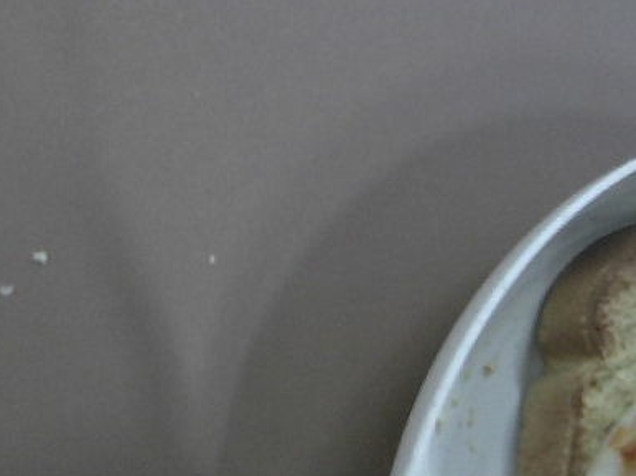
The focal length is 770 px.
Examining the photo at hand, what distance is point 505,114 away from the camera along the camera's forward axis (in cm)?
19.5

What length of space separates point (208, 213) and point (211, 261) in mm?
10

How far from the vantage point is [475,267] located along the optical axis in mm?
190

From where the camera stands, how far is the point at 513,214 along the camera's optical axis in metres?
0.195

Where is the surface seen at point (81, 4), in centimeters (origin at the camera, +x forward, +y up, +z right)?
(15.9, 4.9, -5.0)

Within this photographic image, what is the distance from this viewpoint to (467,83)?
0.192 metres

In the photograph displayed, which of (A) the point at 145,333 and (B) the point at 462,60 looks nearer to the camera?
(A) the point at 145,333

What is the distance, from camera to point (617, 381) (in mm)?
162

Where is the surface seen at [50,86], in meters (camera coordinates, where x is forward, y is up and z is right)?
(0.157, 0.031, -0.055)

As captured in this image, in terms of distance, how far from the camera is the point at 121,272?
0.525 feet

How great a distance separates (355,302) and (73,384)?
64 mm

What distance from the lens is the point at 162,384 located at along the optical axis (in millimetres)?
162

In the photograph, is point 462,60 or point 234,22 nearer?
point 234,22

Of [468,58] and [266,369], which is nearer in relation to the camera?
[266,369]

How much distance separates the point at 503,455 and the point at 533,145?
78mm

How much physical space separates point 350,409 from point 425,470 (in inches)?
0.87

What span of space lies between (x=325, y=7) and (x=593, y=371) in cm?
10.1

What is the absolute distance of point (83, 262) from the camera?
0.158 metres

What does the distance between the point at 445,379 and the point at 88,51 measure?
0.329 feet

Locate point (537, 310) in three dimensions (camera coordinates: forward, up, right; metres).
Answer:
(0.177, -0.017, 0.051)

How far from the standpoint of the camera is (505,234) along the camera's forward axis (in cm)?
19.3
